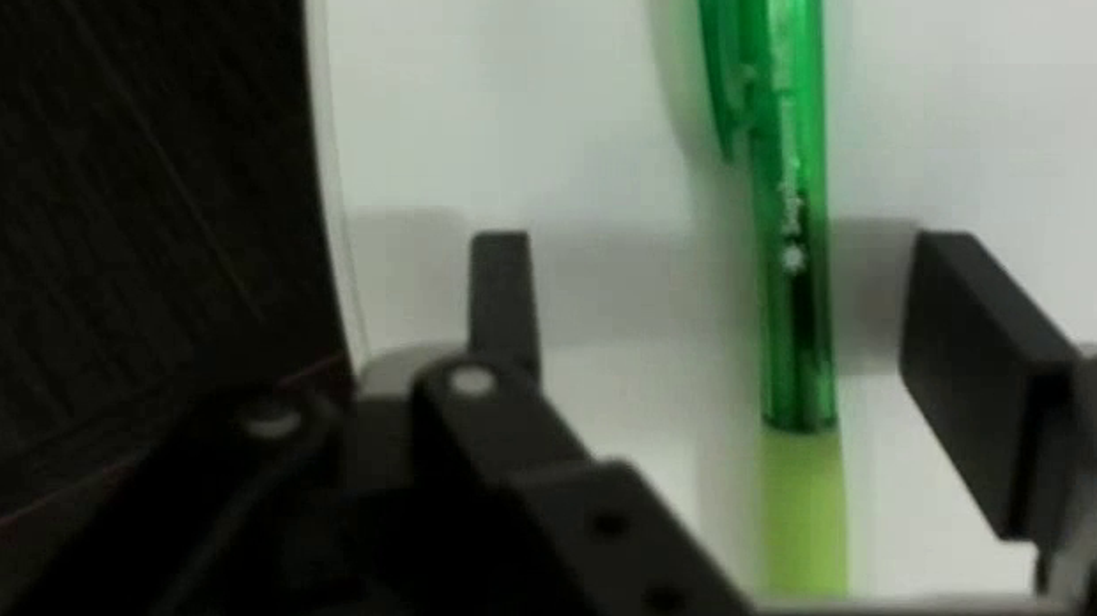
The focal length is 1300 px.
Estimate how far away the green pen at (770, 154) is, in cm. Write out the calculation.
Physical size: about 1.3 cm
Endpoints: (725, 157), (826, 152)
Size in the image = sqrt((826 - 725)^2 + (157 - 152)^2) = 101 px
Depth = focal length * physical size / size in the image = 1300 * 1.3 / 101 = 16.7 cm
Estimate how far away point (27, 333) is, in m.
0.906
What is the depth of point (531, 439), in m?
0.114
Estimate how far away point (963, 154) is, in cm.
16.9
